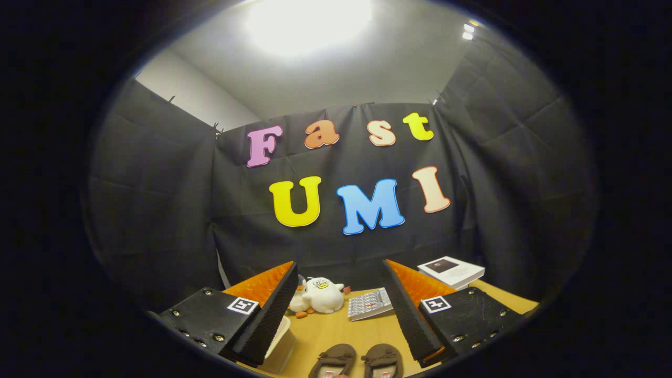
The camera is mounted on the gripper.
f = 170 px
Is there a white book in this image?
yes

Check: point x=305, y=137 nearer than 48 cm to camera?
no

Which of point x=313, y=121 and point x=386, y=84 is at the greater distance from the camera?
point x=386, y=84

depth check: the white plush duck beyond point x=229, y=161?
no

